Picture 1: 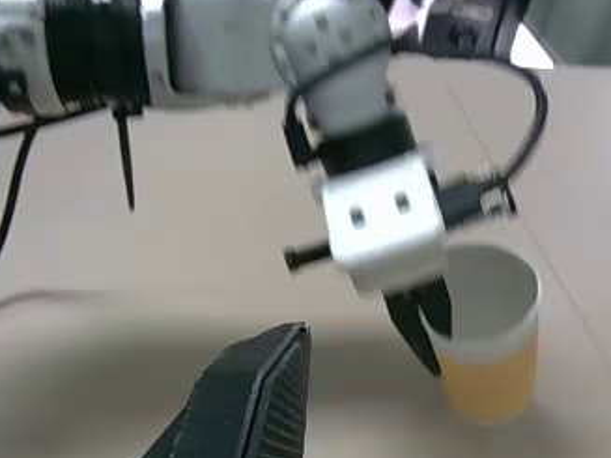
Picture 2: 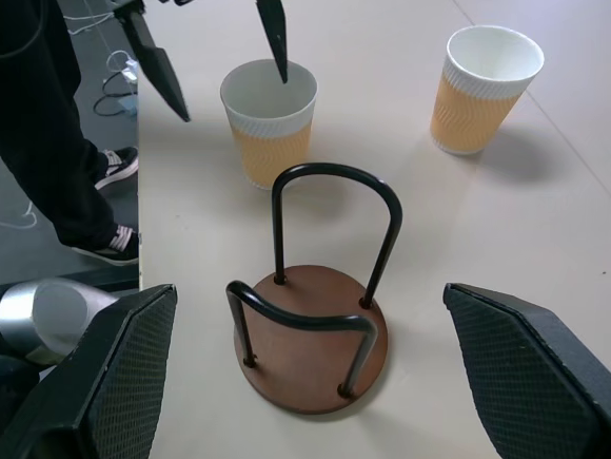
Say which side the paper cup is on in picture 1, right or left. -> right
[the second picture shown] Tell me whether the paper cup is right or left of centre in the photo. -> right
